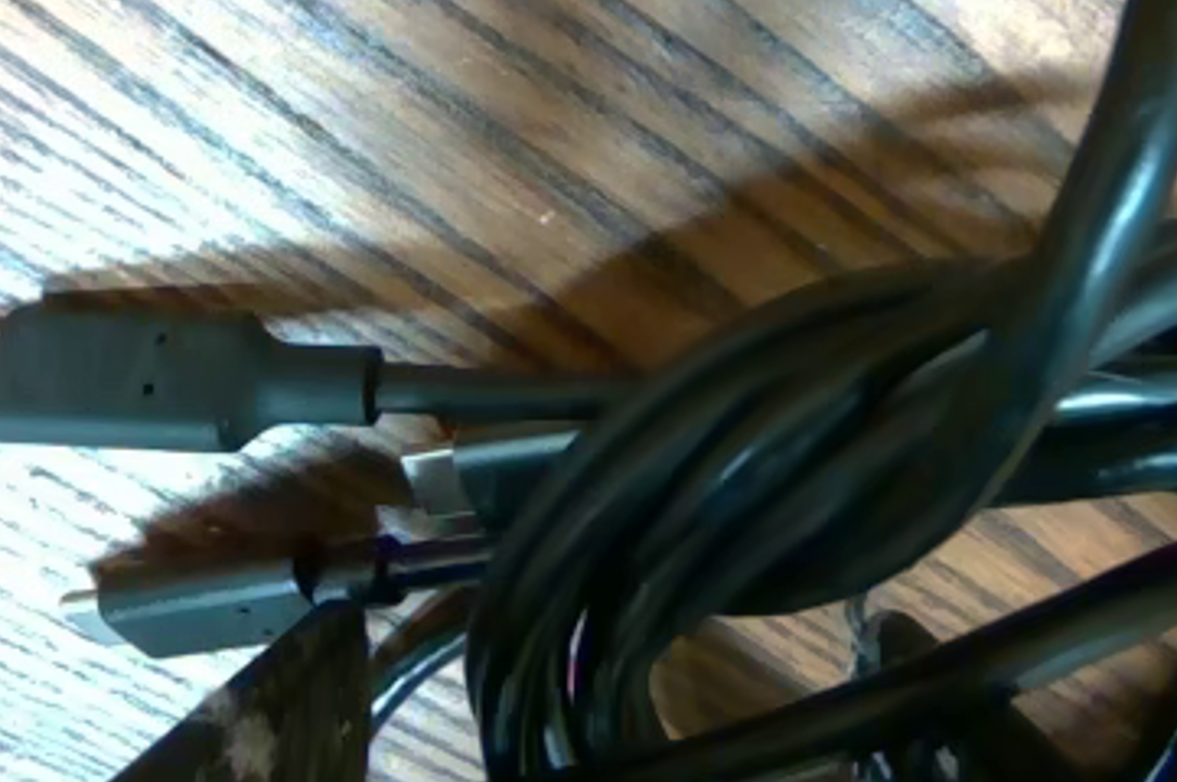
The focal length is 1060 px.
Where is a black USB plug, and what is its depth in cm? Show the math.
Pixel: (73, 379)
Opposite edges: (149, 446), (157, 313)
Span in the image = sqrt((157 - 149)^2 + (446 - 313)^2) = 133 px
Real span ≈ 1.2 cm
Distance = focal length * real span / span in the image = 1060 * 1.2 / 133 = 9.6 cm
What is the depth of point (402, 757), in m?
0.12
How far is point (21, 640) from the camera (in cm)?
11.1
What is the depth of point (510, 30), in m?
0.09
